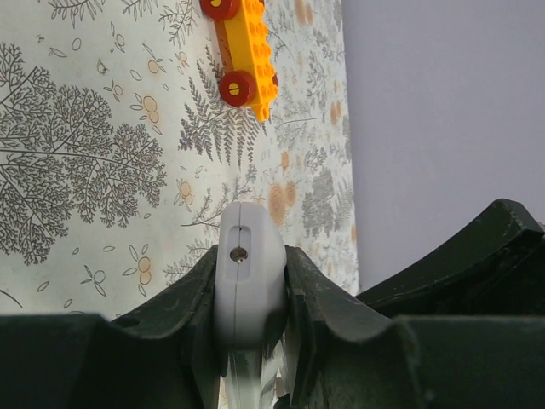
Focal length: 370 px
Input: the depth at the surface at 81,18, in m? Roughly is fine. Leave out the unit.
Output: 0.18
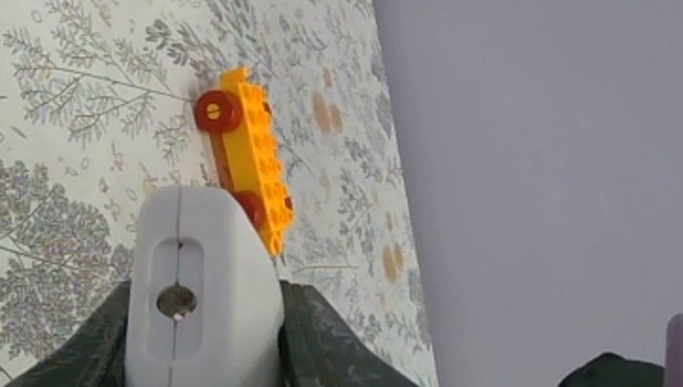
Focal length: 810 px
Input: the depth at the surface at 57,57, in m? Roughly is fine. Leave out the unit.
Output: 0.38
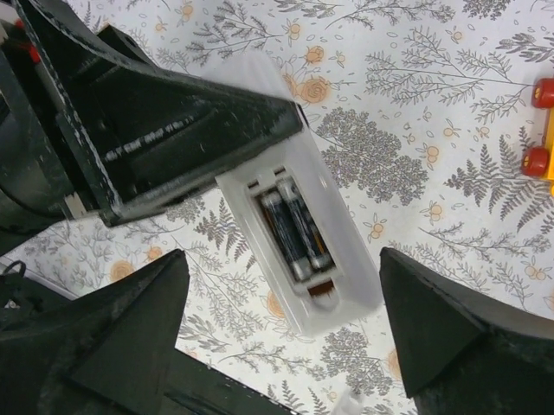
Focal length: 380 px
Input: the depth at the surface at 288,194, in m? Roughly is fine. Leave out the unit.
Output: 0.16
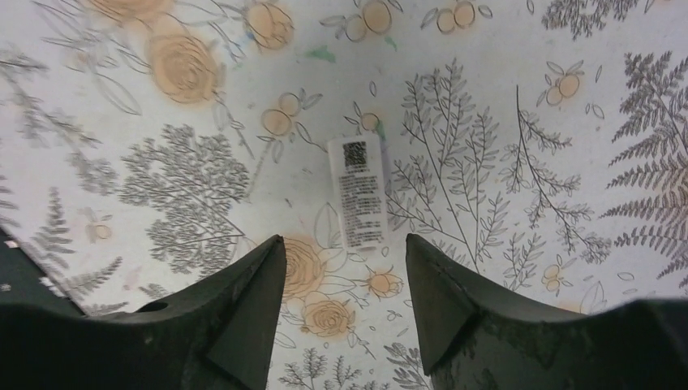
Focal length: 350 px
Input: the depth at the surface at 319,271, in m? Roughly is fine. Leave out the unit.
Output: 0.19
